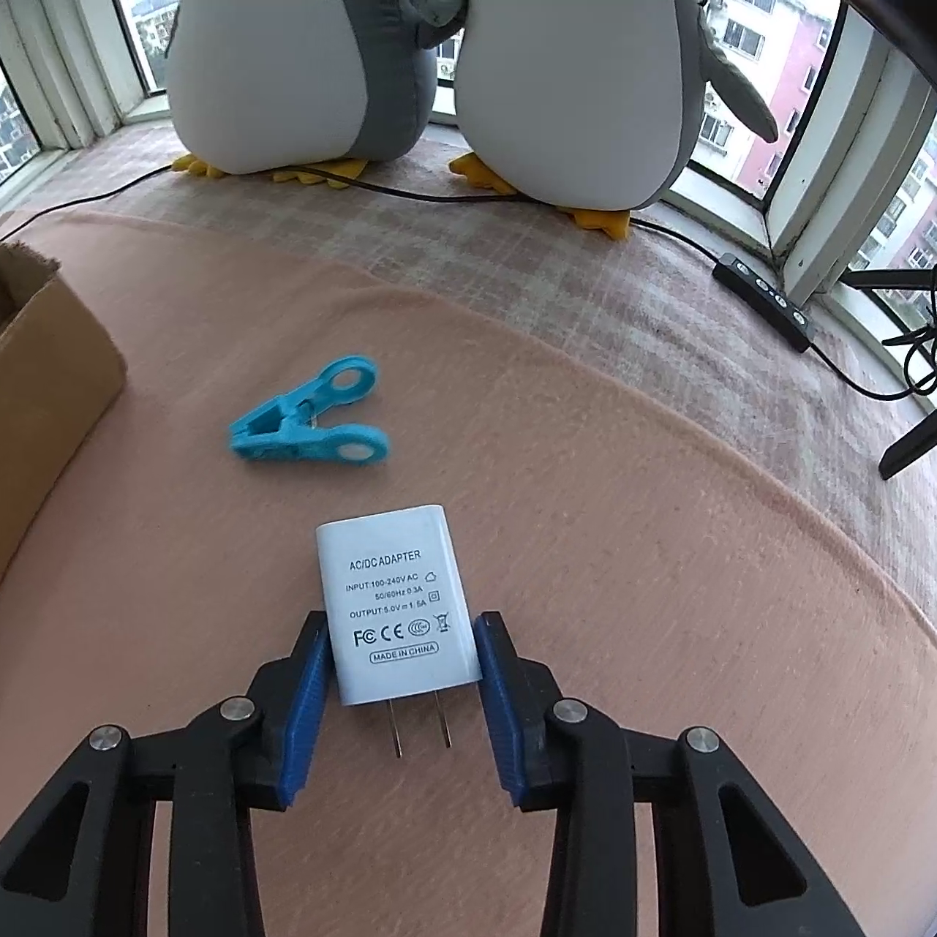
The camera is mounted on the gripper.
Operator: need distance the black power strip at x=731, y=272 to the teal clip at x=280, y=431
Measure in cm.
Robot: 24.2 cm
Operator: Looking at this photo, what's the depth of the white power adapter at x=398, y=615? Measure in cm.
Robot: 10.3 cm
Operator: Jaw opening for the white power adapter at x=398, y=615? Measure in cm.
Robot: 3.3 cm
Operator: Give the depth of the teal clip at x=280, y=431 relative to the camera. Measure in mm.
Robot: 136 mm
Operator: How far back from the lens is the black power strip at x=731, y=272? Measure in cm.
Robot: 17.2 cm
